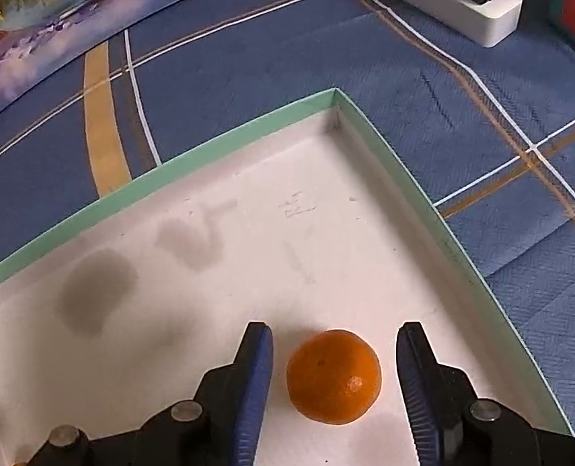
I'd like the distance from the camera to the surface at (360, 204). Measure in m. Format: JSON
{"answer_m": 0.212}
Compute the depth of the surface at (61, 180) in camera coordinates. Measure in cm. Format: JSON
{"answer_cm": 26.1}
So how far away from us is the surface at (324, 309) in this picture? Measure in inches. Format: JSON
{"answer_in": 7.6}
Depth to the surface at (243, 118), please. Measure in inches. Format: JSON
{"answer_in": 9.9}
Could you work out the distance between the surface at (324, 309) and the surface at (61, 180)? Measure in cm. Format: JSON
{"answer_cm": 20.4}
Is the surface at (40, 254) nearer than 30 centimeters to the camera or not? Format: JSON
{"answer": true}
